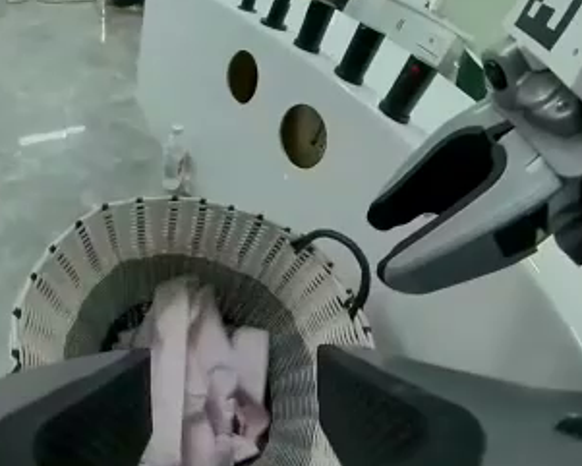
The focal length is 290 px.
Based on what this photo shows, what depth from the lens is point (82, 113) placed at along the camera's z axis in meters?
0.896

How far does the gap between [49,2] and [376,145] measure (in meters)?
2.826

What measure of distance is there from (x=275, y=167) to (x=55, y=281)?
415 millimetres

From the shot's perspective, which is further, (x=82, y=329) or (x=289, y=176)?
(x=289, y=176)

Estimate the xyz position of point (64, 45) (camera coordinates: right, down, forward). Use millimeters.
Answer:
(-1227, -1046, 1126)

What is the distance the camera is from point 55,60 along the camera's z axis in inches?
40.20

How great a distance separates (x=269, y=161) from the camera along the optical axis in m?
0.557

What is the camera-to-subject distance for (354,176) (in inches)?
16.81

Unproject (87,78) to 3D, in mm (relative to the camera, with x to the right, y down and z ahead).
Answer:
(-915, -713, 1027)

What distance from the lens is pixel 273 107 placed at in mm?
504

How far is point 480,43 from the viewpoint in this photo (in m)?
2.792

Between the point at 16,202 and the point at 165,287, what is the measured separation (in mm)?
606

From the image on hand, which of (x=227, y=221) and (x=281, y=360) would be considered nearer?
(x=227, y=221)

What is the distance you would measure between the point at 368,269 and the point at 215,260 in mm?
241

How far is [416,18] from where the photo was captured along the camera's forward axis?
8.731 ft

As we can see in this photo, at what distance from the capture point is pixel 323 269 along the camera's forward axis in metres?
0.400

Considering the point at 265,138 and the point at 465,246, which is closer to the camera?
the point at 465,246

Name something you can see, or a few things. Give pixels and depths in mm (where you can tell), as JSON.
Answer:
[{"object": "white woven basket", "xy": [198, 229], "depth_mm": 413}, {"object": "pale pink cloth", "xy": [198, 381]}, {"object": "white bathtub", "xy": [198, 35], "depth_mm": 602}]
